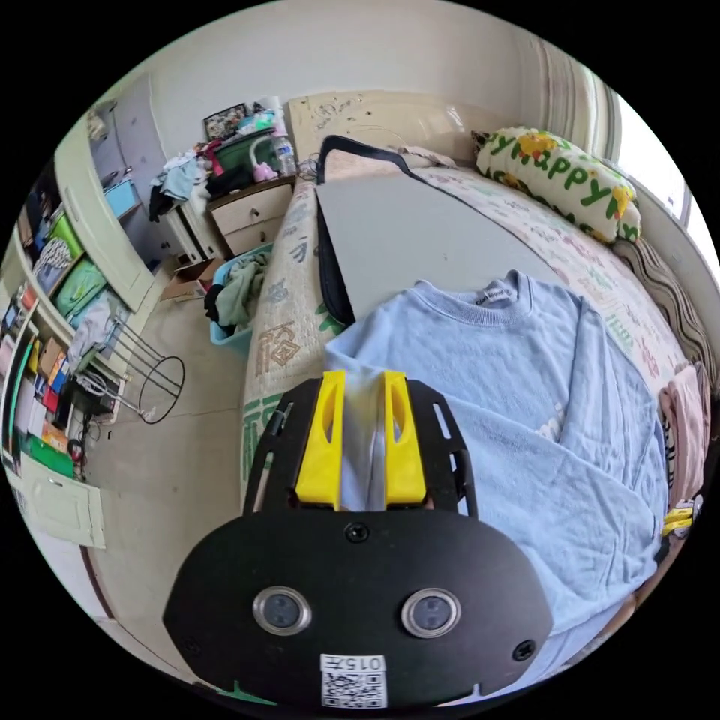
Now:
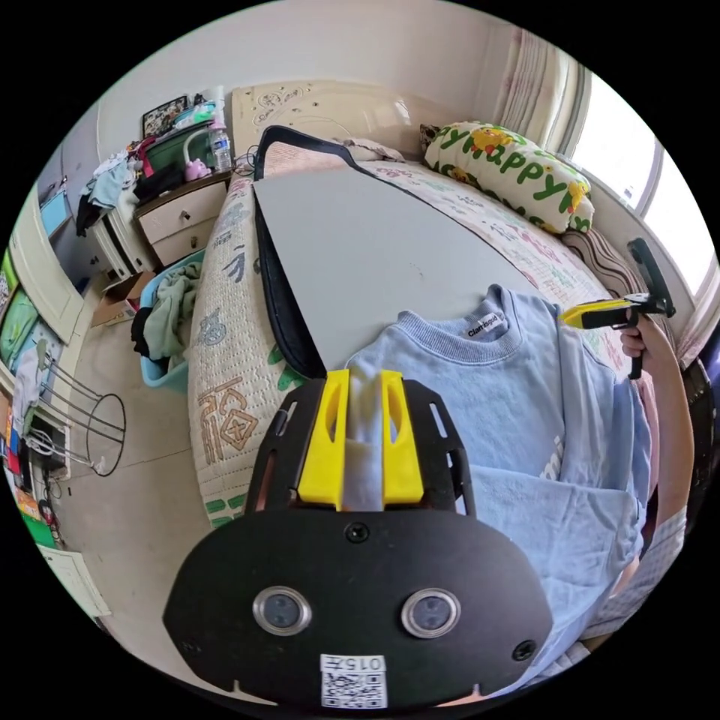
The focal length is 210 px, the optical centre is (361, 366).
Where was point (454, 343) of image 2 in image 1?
[458, 305]
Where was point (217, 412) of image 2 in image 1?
[272, 342]
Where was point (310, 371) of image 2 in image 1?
[343, 318]
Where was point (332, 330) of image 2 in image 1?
[364, 292]
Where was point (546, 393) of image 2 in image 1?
[550, 362]
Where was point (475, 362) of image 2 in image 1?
[477, 323]
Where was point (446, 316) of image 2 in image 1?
[459, 288]
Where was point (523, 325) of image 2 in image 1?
[539, 306]
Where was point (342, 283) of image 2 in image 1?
[378, 264]
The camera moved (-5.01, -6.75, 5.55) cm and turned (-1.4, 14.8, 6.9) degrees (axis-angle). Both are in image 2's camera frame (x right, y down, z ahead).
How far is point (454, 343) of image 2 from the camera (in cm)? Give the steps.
Same point in image 1: (458, 305)
Lens distortion: too large to triangulate
Depth by eye ≈ 20.1 cm
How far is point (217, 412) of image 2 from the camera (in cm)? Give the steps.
Same point in image 1: (272, 342)
Lens distortion: too large to triangulate
Depth by eye ≈ 18.4 cm
